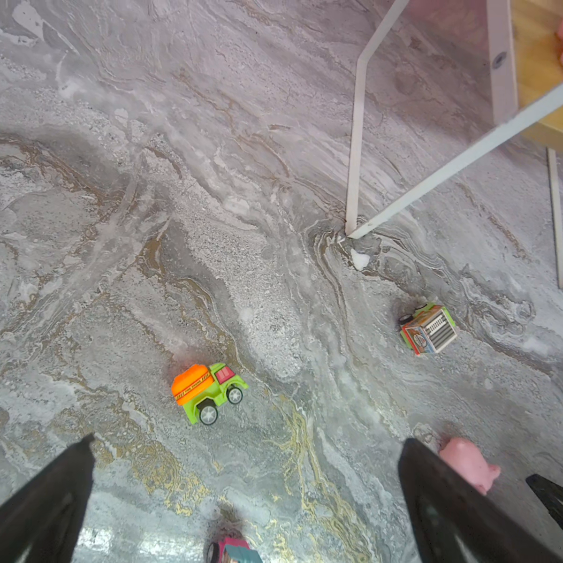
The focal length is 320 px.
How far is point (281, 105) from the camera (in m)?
0.323
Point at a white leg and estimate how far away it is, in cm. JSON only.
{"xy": [554, 96], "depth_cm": 14.3}
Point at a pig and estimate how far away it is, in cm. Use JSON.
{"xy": [460, 452], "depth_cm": 28.6}
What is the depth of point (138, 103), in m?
0.284
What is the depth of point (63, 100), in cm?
26.8
